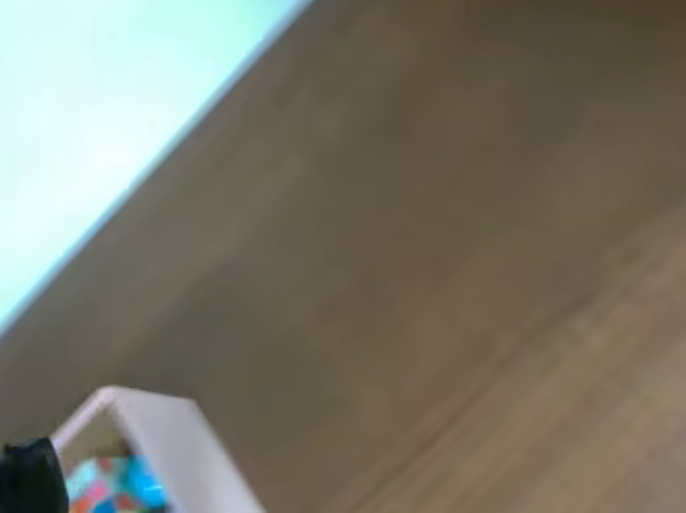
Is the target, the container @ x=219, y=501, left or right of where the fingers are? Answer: Left!
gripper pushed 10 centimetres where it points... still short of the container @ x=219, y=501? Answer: yes
